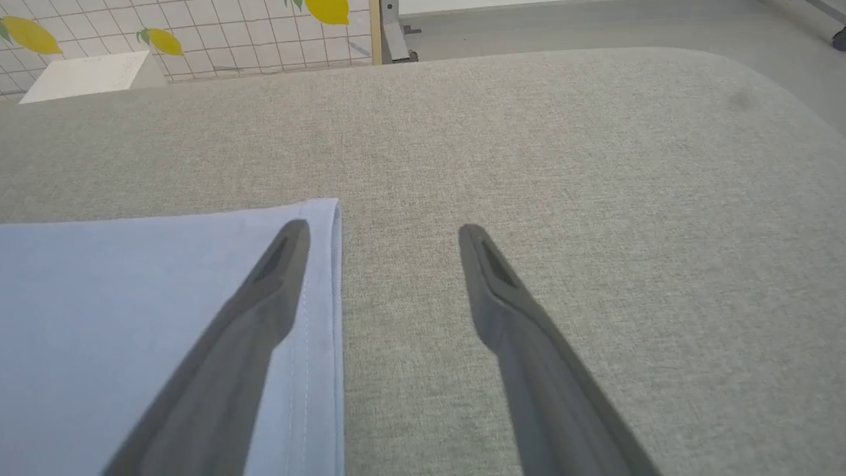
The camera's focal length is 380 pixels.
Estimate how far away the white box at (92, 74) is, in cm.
67.4
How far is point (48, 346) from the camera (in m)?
0.165
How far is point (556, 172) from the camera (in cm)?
21.6
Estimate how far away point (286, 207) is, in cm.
20.4
